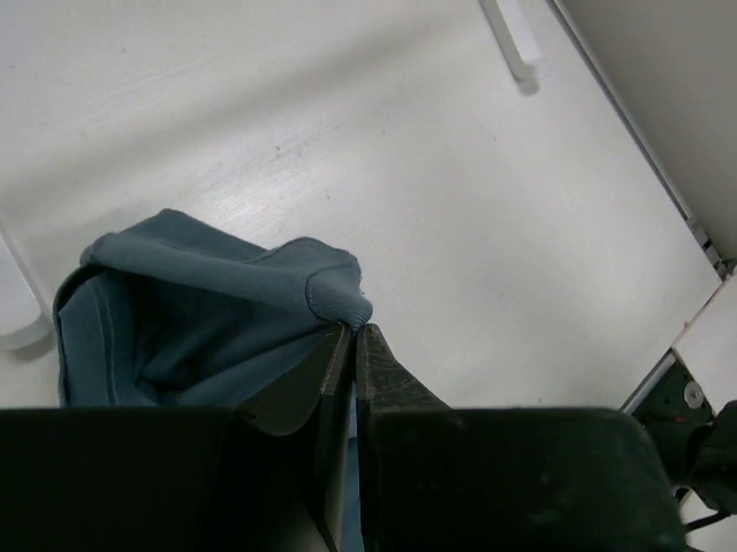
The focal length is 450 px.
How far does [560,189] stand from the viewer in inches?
19.22

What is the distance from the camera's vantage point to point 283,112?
39.0cm

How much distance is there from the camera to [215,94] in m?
0.372

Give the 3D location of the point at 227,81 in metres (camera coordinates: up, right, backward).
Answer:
(0.170, -0.122, -0.377)

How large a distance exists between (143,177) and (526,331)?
36.9cm

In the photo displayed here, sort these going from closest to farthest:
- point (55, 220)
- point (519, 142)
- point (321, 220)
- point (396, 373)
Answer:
point (396, 373)
point (55, 220)
point (321, 220)
point (519, 142)

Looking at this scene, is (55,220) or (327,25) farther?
(327,25)

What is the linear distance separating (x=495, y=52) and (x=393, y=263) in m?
0.269

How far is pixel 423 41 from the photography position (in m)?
0.451

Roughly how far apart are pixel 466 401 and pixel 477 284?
0.363 feet

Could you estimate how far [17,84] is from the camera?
324 mm

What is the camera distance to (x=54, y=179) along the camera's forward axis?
0.323 meters

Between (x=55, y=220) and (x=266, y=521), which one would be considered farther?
(x=55, y=220)

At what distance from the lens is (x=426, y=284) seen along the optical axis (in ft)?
1.363

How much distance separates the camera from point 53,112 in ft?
1.079

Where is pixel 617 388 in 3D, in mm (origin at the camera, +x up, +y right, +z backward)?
(-113, 263, -477)

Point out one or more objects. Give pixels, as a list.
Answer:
- t-shirt (219, 311)

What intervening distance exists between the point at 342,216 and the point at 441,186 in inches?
4.21
